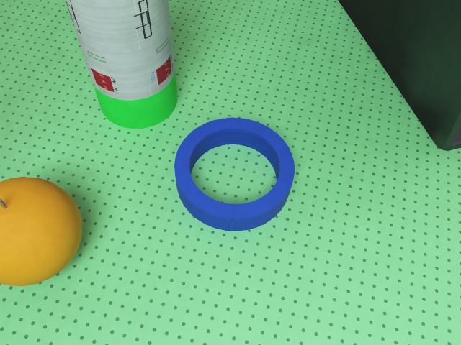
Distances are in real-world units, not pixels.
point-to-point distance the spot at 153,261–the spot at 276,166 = 13.2 cm
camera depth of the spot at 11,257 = 27.7 cm
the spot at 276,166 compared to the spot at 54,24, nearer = the spot at 276,166
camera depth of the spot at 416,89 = 41.0 cm
